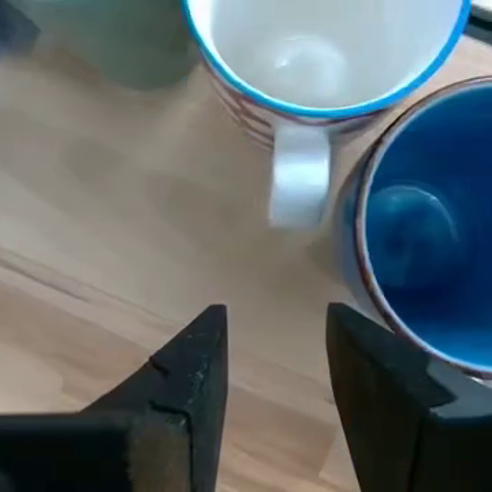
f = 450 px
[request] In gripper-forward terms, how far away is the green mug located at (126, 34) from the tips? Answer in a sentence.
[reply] The along-axis distance from the fingertips to the green mug located at (126, 34) works out to 9.1 cm.
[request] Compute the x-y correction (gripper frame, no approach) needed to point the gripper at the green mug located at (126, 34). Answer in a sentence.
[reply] The sideways and vertical offset from the gripper's axis to the green mug located at (126, 34) is 5.3 cm left and 7.3 cm up.
